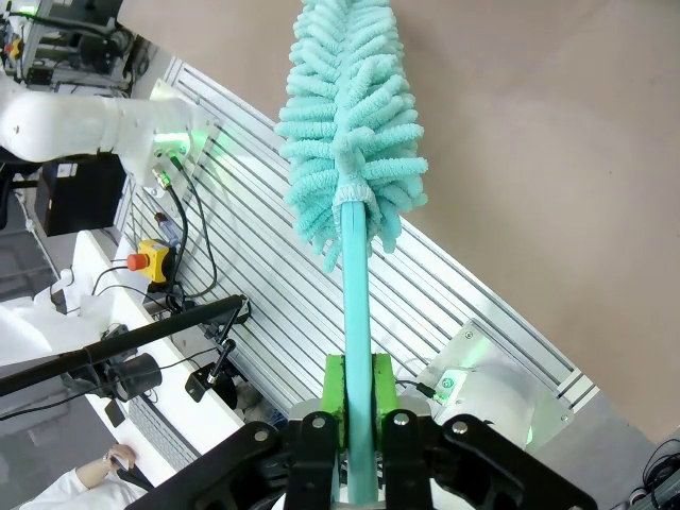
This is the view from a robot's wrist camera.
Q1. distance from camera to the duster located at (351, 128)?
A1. 14.1 cm

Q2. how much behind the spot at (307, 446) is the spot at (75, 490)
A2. 84.0 cm

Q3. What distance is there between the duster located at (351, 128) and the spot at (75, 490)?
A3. 147.0 cm

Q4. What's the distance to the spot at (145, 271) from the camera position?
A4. 78.5 cm

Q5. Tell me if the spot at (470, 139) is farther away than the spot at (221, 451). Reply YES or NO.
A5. YES

